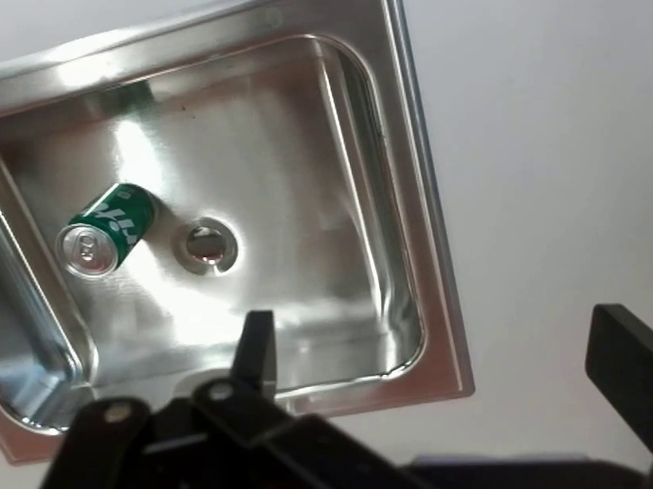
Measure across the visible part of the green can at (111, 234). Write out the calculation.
Physical size ≈ 5.3 cm
Opposite edges: (85, 208), (128, 251)
Size in the image = √((128 - 85)² + (251 - 208)²) = 61 px
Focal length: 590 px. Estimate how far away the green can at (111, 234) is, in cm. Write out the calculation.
Depth = focal length · physical size / size in the image = 590 · 5.3 / 61 = 51.3 cm
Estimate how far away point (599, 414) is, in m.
0.535
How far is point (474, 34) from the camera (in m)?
0.400
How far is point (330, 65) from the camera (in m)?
0.498
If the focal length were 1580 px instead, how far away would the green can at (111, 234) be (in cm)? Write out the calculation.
Depth = focal length · physical size / size in the image = 1580 · 5.3 / 61 = 137.3 cm
